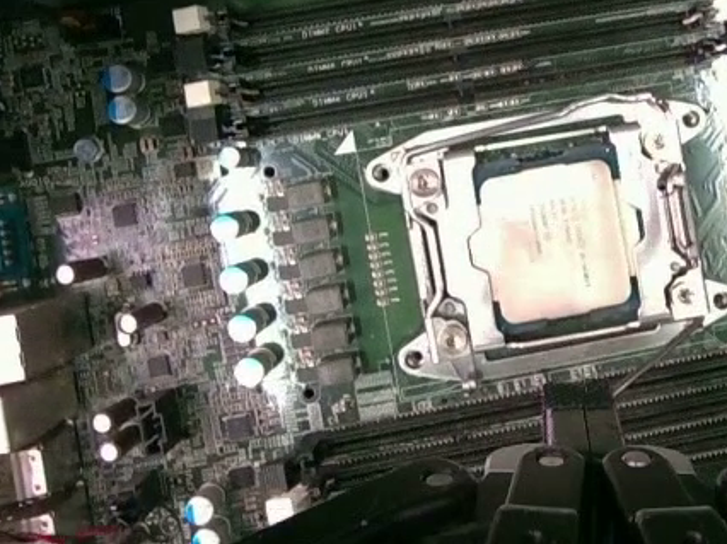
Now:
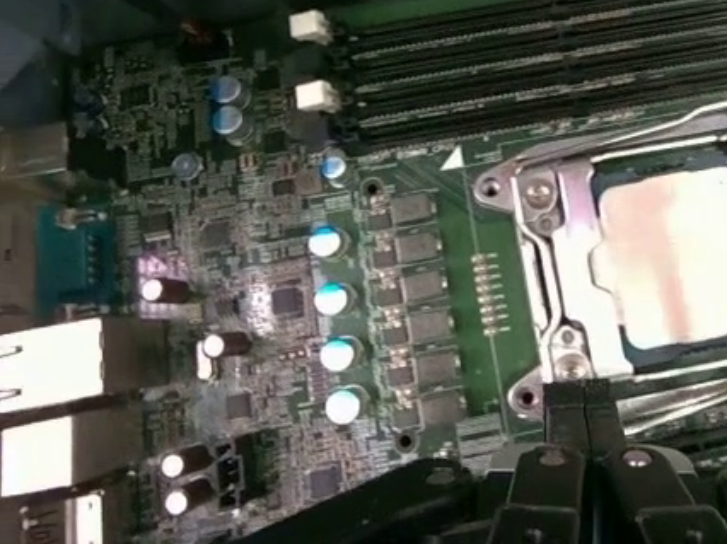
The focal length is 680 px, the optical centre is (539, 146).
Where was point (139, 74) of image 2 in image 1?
[29, 54]
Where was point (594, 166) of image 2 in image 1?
[477, 155]
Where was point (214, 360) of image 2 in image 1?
[132, 333]
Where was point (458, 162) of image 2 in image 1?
[351, 147]
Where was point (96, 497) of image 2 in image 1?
[36, 451]
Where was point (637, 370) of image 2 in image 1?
[508, 339]
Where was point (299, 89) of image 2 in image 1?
[187, 88]
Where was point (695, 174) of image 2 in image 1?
[571, 166]
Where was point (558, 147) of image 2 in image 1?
[445, 136]
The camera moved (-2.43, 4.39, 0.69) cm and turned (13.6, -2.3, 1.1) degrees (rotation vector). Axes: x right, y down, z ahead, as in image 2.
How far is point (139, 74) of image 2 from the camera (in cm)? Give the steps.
Same point in image 1: (29, 54)
Lens distortion: too large to triangulate
Depth ~ 19.4 cm
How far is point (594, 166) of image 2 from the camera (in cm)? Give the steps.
Same point in image 1: (477, 155)
Lens distortion: small
Without the rotation = (477, 155) rotated by (-13.6, 2.3, -1.1) degrees = (505, 321)
Disparity in y = 321 - 166 = 155 px
Pixels from centre = 321 - 146 = 175 px
Depth = (focal length * move down - pixels from centre * move ahead) / disparity = (680 * 4.39 - 175 * 0.69) / 155 = (2985.2 - 120.75) / 155 = 2864.45 / 155 = 18.5 cm
